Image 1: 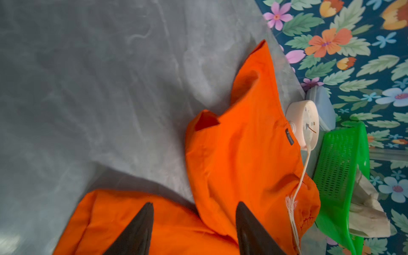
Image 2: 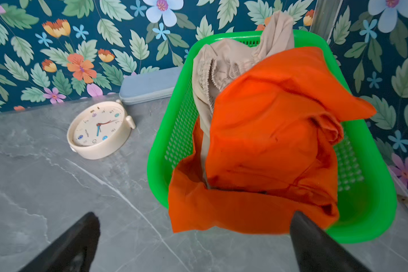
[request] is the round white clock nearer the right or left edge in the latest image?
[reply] left
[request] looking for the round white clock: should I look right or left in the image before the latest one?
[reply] right
